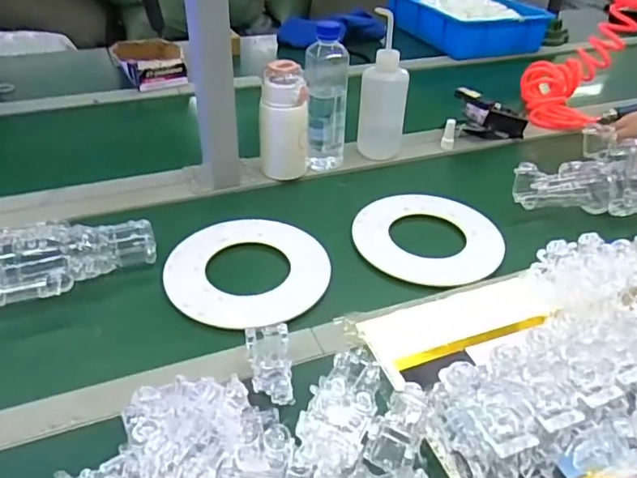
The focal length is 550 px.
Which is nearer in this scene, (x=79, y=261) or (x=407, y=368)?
(x=407, y=368)

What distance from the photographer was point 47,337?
56.8 centimetres

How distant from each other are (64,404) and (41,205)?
34.9cm

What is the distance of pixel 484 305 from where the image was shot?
597 mm

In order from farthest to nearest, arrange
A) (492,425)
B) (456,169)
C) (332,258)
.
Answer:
(456,169) > (332,258) > (492,425)

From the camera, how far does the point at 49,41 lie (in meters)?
1.612

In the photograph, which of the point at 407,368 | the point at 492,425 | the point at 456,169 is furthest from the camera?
the point at 456,169

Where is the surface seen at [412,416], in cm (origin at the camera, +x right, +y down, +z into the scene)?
(7.8, 14.8, 45.5)

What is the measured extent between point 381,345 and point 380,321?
0.108 ft

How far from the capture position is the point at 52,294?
589 mm

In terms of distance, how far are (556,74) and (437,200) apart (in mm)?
531

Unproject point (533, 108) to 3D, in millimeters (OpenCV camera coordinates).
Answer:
(418, -253, 1062)

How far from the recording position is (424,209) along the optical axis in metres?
0.762

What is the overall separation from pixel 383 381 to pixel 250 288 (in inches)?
7.58

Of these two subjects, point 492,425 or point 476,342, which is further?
point 476,342

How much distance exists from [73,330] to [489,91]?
872 millimetres

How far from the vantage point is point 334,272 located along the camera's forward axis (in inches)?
25.93

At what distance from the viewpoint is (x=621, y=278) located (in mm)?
557

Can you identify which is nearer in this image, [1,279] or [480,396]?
[480,396]

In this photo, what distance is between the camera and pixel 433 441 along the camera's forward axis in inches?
18.76

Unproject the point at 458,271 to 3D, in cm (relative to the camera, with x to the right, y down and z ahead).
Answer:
(17.5, 4.0, 68.5)

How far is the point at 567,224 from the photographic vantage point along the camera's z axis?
0.788m

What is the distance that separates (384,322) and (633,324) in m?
0.235
